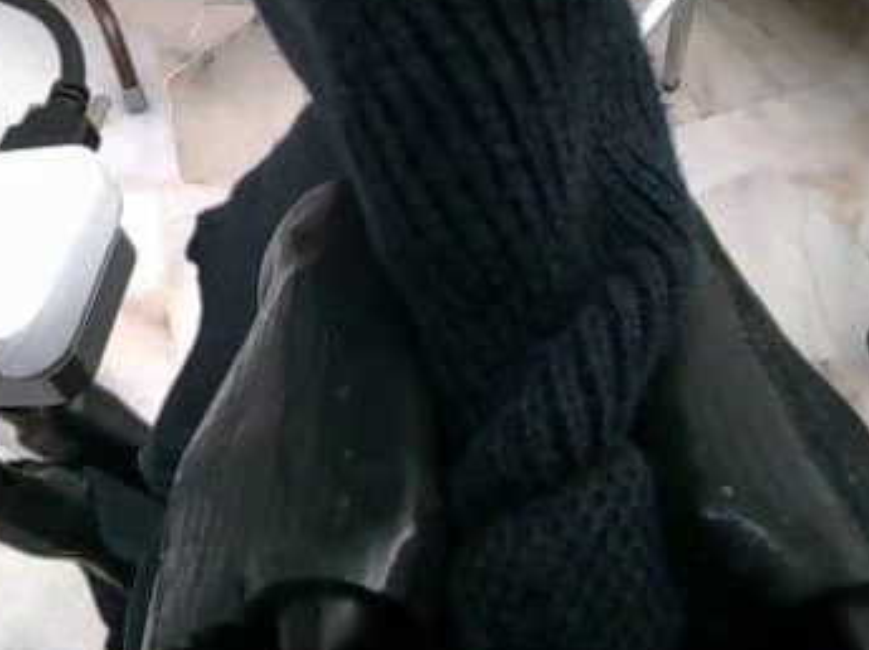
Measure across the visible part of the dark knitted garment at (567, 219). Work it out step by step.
Real span ≈ 1.9 cm
Endpoints: (391, 278), (680, 182)
Span in the image = √((680 − 391)² + (278 − 182)²) = 305 px
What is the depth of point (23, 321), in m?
0.196
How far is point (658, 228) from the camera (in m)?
0.063
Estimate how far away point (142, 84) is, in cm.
120.7
